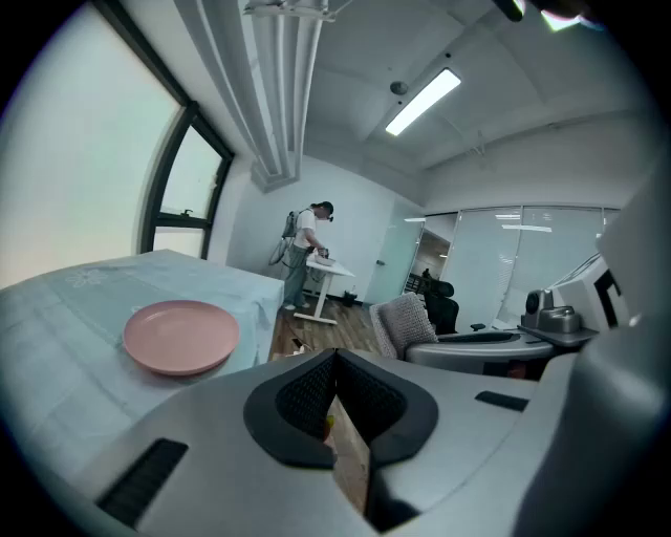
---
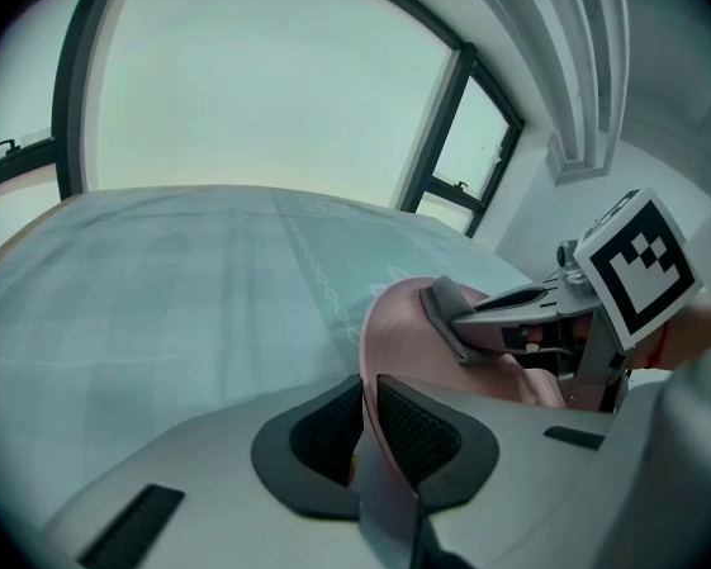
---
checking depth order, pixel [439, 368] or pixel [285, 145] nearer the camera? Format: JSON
{"value": "pixel [439, 368]"}
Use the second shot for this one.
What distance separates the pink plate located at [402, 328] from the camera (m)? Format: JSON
{"value_m": 0.16}
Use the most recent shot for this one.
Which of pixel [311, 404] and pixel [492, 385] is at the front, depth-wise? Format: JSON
{"value": "pixel [311, 404]"}
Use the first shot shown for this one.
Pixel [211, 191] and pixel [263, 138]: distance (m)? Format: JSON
{"value_m": 0.85}
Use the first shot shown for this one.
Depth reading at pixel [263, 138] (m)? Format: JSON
{"value_m": 1.44}
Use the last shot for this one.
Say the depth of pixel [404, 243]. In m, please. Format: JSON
{"value_m": 0.40}
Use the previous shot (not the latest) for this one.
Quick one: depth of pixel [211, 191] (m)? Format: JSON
{"value_m": 1.40}
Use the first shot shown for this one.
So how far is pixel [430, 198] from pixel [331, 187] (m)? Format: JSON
{"value_m": 2.11}
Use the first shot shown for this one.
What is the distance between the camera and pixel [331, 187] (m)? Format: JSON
{"value_m": 2.64}
